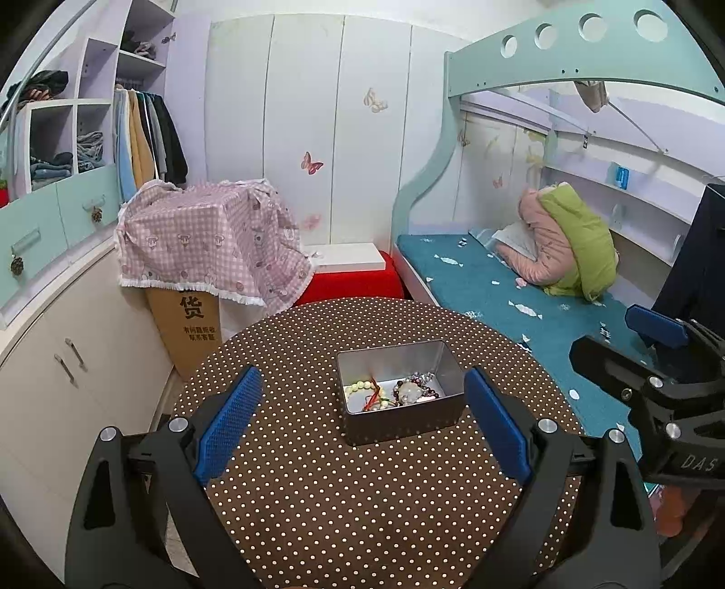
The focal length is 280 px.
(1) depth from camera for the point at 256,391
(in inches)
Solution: 4
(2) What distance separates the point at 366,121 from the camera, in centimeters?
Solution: 134
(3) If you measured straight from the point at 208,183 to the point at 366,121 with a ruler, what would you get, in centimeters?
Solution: 93
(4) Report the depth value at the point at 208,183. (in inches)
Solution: 49
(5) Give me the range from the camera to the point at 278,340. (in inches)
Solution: 17
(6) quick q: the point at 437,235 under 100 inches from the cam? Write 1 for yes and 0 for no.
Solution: 1
